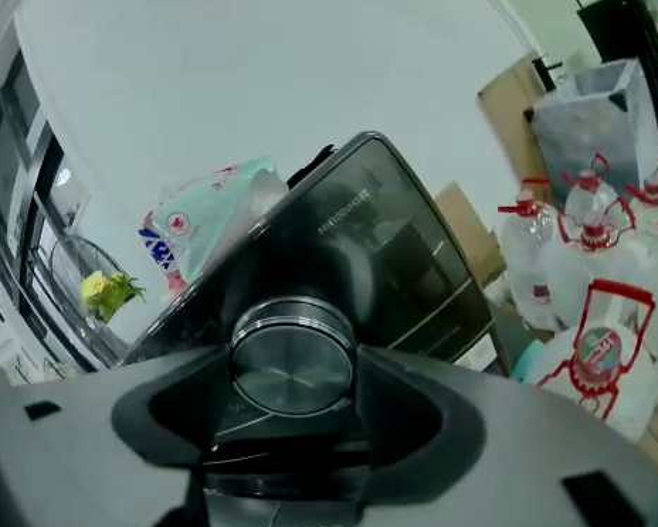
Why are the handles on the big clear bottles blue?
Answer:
They aren't blue; they're red.
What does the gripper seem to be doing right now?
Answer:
Gripping or turning a round knob
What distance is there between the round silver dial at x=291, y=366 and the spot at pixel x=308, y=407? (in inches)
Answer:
1.1 in
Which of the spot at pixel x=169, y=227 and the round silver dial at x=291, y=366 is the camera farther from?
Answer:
the spot at pixel x=169, y=227
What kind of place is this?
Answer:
It looks like an indoor room with pale walls, where bottles and boxes are stored on the right.
